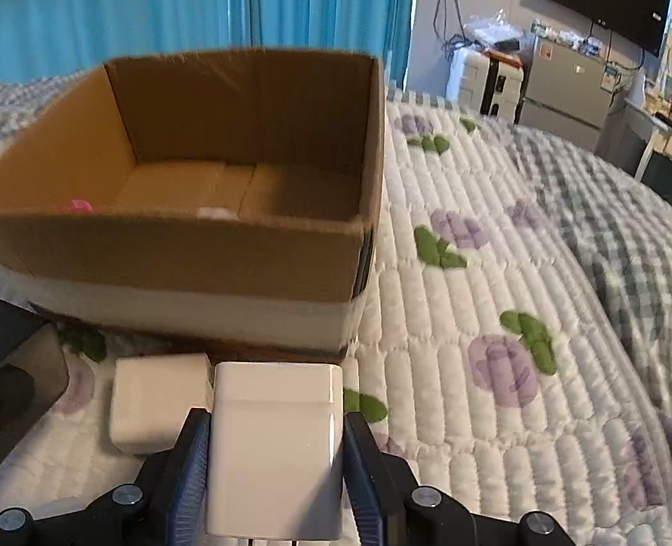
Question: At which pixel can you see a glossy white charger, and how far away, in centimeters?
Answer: (275, 458), 9.3 centimeters

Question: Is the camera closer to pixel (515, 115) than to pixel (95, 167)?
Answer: No

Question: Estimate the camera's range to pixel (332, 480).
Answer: I'd estimate 9.3 centimeters.

